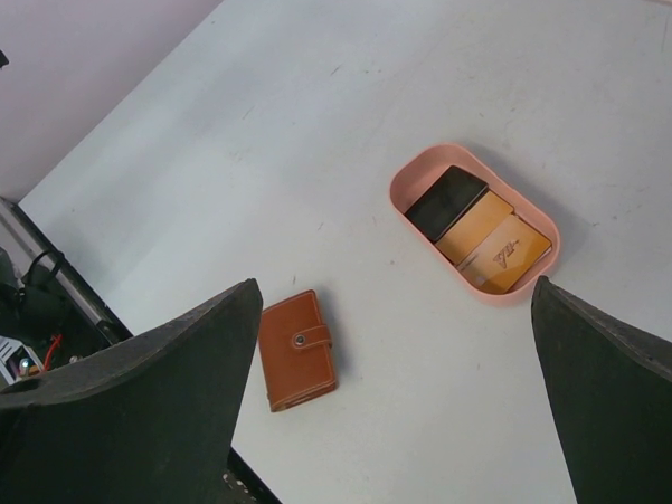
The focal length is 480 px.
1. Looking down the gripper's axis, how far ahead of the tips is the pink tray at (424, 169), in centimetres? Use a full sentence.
Along the gripper's pointing direction, the pink tray lies ahead of the fingertips by 31.9 cm.
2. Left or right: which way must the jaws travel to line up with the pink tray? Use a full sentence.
Aligning the TCP with the pink tray requires a shift to the right.
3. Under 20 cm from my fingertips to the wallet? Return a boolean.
False
